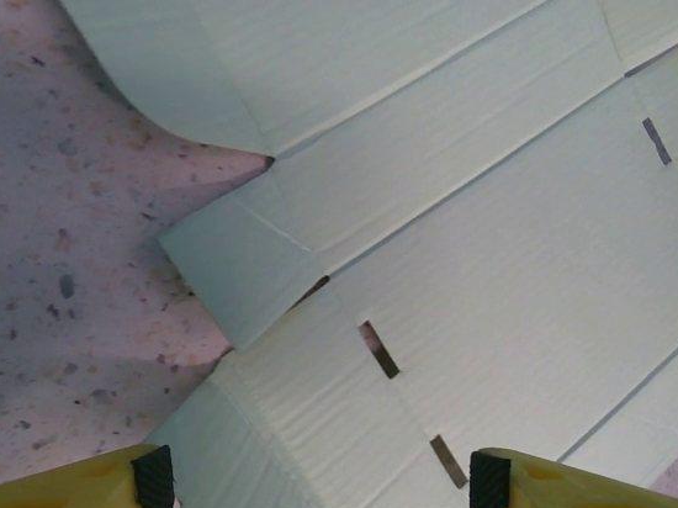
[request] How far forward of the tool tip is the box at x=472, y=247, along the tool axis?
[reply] About 0.094 metres along the axis.
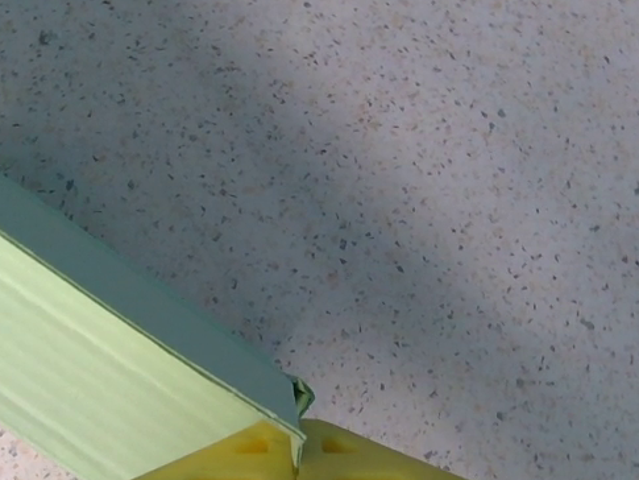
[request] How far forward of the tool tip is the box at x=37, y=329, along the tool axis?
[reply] About 0.023 metres along the axis.
